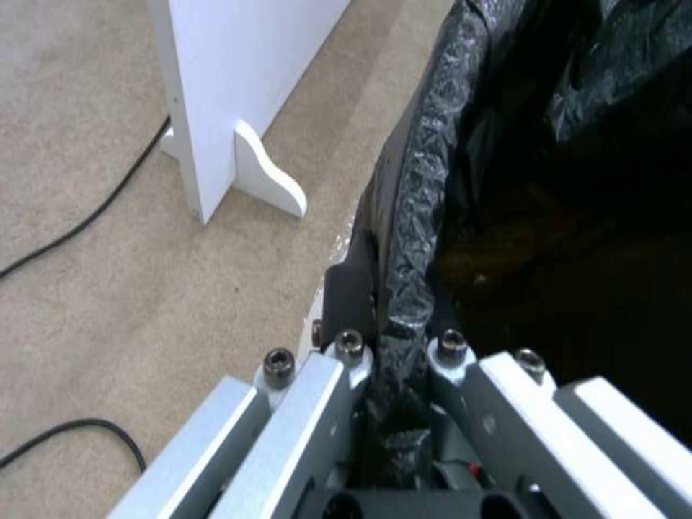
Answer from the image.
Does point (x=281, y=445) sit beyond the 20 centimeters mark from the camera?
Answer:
No
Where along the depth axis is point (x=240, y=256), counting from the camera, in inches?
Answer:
Approximately 23.9 inches
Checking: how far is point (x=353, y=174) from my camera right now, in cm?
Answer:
Approximately 74.7 centimeters
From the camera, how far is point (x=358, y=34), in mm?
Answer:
Approximately 997 millimeters
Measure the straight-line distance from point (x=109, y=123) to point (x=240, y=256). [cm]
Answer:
Approximately 35.6 centimeters
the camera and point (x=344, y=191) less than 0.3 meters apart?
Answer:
No
